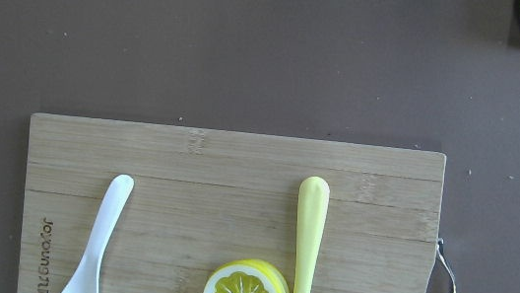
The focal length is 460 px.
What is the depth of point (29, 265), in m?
0.375
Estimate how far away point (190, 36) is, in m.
0.370
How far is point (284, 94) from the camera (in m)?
0.359
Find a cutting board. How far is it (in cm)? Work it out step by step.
Position in the image: (213, 202)
Edge pixels: (22, 241), (428, 276)
Span in pixels = √((428 - 22)² + (276 - 241)²) = 408 px
Real span ≈ 32.1 cm
Depth = focal length × real span / span in pixels = 460 × 32.1 / 408 = 36.2 cm
